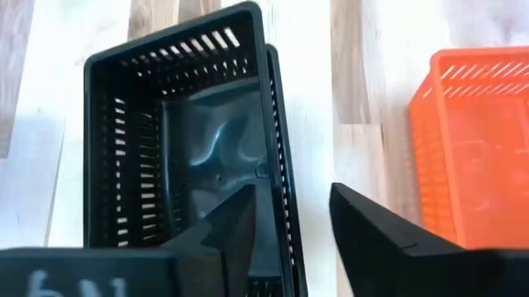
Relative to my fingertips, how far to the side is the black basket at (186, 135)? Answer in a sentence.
To line the gripper up with the black basket at (186, 135), it needs to move 2.8 inches to the left.
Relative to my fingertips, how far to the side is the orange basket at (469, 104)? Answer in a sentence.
To line the gripper up with the orange basket at (469, 104), it needs to move 6.0 inches to the right.
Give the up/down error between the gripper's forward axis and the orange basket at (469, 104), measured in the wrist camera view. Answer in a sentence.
In the eye-in-hand camera, the up/down gap between the gripper's aim and the orange basket at (469, 104) is 0.6 inches up.
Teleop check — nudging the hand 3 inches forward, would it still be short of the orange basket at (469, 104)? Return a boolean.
True
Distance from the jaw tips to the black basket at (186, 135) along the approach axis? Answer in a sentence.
In the pointing direction, the distance still to close between the jaws and the black basket at (186, 135) is 3.9 inches.
